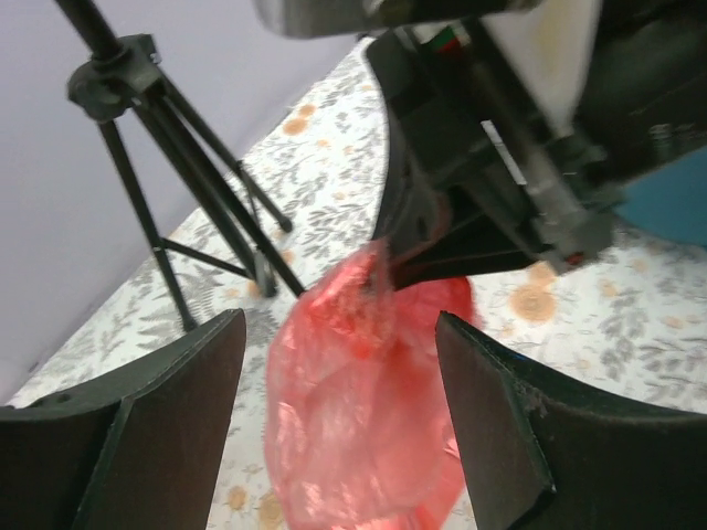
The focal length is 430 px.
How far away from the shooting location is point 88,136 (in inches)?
19.37

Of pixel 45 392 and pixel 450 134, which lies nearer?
pixel 450 134

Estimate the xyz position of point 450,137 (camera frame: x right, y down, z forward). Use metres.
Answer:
(0.024, -0.030, 0.099)

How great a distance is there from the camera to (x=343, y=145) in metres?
0.65

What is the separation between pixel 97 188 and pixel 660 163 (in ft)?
1.85

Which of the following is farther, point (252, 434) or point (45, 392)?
point (45, 392)

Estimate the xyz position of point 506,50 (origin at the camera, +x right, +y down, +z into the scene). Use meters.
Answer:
(0.034, -0.046, 0.090)

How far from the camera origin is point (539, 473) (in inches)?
2.81

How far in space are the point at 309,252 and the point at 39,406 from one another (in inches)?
19.23

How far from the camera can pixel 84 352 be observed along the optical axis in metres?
0.54

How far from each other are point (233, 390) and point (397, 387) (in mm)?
58

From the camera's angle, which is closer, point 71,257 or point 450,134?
point 450,134

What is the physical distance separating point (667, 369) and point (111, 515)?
0.48 metres

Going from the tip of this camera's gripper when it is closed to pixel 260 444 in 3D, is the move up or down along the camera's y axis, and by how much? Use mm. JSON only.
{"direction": "down", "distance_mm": 160}

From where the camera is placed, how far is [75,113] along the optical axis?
471 millimetres

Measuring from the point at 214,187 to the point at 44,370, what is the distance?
0.40 m

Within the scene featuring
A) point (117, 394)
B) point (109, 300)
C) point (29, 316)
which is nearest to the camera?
point (117, 394)

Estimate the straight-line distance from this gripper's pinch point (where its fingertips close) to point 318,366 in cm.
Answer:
2.1

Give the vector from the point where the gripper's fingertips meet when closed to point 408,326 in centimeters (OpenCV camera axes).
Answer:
(2.6, 0.5, 2.3)

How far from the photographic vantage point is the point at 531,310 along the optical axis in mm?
457

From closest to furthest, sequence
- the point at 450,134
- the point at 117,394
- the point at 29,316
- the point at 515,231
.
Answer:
the point at 117,394
the point at 450,134
the point at 515,231
the point at 29,316

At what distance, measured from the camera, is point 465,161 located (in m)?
0.10

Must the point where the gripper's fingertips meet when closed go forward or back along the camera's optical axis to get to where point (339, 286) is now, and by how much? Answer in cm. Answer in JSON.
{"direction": "forward", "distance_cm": 2.0}

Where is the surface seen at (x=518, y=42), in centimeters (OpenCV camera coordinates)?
(3.5, -4.5, 8.6)

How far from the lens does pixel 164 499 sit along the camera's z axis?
0.274ft

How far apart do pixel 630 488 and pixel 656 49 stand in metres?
0.10

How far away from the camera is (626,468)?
0.171 feet
